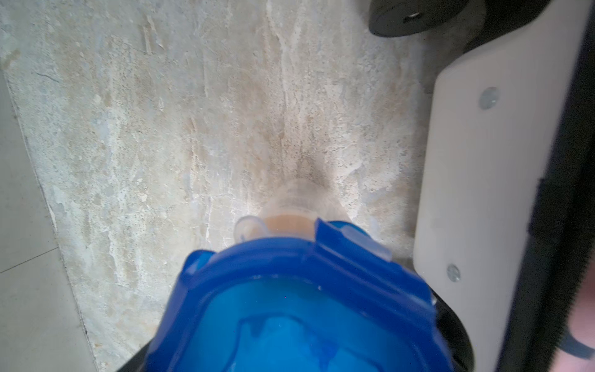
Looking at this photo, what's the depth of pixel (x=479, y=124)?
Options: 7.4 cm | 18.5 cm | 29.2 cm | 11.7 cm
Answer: 11.7 cm
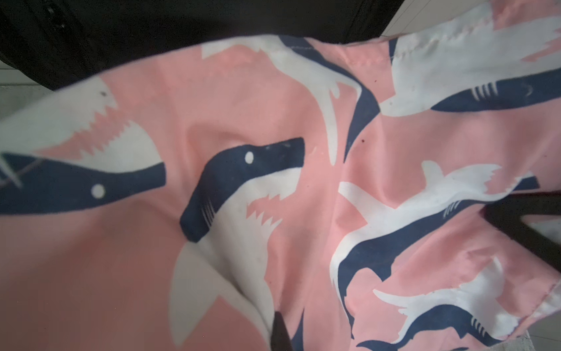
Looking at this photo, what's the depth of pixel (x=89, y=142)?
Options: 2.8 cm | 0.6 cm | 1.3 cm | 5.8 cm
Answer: 5.8 cm
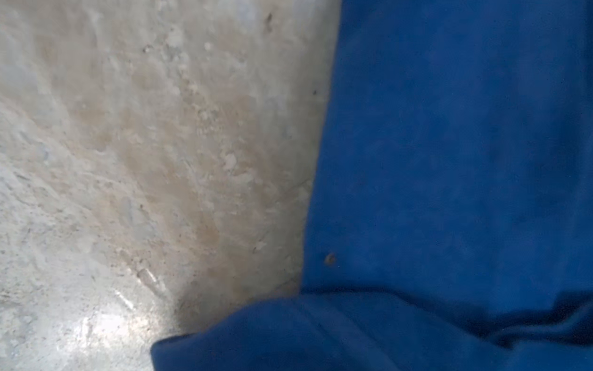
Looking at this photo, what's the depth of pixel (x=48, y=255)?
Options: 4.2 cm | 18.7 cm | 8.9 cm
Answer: 8.9 cm
